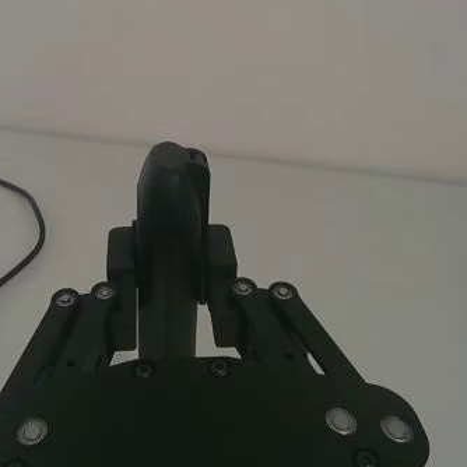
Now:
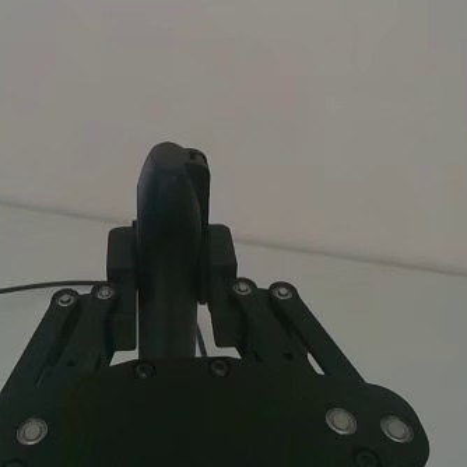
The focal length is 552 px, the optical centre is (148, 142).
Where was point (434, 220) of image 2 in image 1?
[249, 112]
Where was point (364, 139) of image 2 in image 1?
[195, 34]
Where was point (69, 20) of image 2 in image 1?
out of view
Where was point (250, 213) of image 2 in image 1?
[88, 107]
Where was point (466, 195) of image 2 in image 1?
[276, 89]
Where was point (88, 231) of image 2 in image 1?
out of view
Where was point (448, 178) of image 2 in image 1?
[263, 73]
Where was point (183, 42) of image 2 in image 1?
out of view
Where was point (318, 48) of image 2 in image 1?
out of view
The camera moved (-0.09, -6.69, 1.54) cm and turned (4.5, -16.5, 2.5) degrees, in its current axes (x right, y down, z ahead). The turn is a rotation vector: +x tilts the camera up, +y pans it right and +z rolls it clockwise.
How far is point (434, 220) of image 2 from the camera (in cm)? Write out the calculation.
Match in image 1: (249, 112)
Lens distortion: small
Corrected for the turn = (249, 112) rotated by (-4.5, 16.5, -2.5) degrees = (427, 146)
Shift in y = 146 − 220 = -74 px
Pixels from centre = 146 − 142 = 4 px
Depth = (focal length × move down − pixels from centre × move ahead) / shift = (552 × (-6.69) − 4 × 1.54) / (-74) = (-3692.88 − 6.16) / (-74) = -3699.04 / (-74) = 50.0 cm
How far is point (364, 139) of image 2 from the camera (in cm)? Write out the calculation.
Match in image 1: (195, 34)
Lens distortion: small
Corrected for the turn = (195, 34) rotated by (-4.5, 16.5, -2.5) degrees = (358, 67)
Shift in y = 67 − 139 = -72 px
Pixels from centre = 67 − 142 = -75 px
Depth = (focal length × move down − pixels from centre × move ahead) / shift = (552 × (-6.69) − (-75) × 1.54) / (-72) = (-3692.88 − (-115.5)) / (-72) = -3577.38 / (-72) = 49.7 cm
